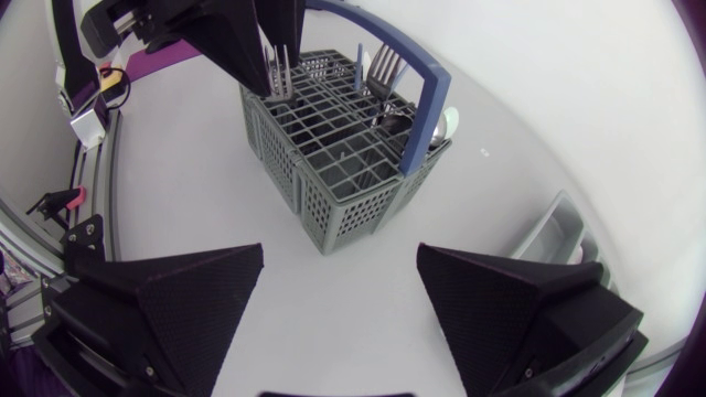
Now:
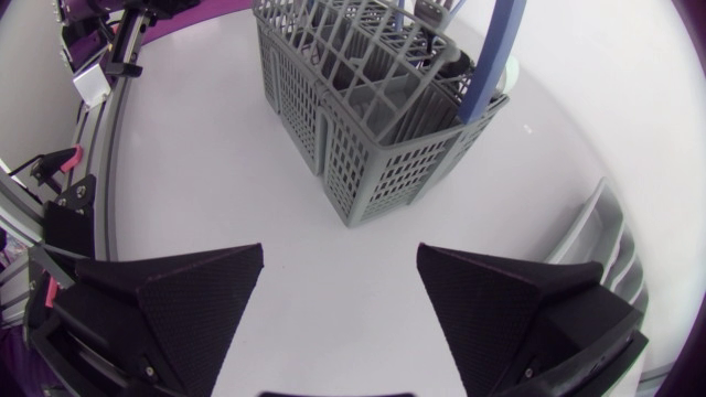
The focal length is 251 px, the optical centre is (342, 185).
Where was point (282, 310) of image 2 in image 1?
[272, 324]
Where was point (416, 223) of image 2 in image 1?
[381, 248]
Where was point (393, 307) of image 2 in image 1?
[362, 318]
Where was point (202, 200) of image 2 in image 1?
[200, 235]
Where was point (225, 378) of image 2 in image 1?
[229, 382]
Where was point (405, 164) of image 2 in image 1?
[360, 209]
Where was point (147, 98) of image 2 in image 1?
[140, 139]
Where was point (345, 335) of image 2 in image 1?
[324, 342]
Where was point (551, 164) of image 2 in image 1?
[512, 183]
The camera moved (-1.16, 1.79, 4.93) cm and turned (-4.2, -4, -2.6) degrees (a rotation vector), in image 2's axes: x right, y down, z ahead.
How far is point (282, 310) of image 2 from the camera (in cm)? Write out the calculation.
In image 1: (272, 324)
Lens distortion: too large to triangulate
Estimated depth: about 18.1 cm
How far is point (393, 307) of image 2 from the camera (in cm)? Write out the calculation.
In image 1: (362, 318)
Lens distortion: too large to triangulate
Estimated depth: about 19.2 cm
